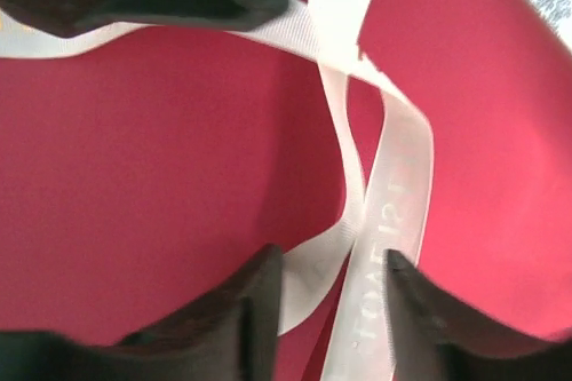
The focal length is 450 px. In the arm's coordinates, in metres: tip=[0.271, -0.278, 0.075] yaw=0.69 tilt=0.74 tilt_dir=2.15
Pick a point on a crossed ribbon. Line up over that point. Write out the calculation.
Crossed ribbon: pixel (370, 302)
Spot straight below the gripper: (327, 242)
Offset right in the picture ≈ 0.017 m
Offset up in the picture ≈ -0.024 m
Picture right, in the arm's axes = (cos(yaw), sin(yaw)) = (cos(0.69), sin(0.69)) = (0.771, 0.637)
Picture up, in the arm's axes = (-sin(yaw), cos(yaw)) = (-0.637, 0.771)
Move = offset right × picture right + offset up × picture up = 0.017 × (0.771, 0.637) + (-0.024) × (-0.637, 0.771) = (0.028, -0.008) m
New position = tip + move = (0.271, -0.278) + (0.028, -0.008) = (0.299, -0.286) m
Length of the move = √(0.028² + (-0.008)²) = 0.029 m
Already lined up (within 0.02 m)? 0.029 ≥ 0.02, so no
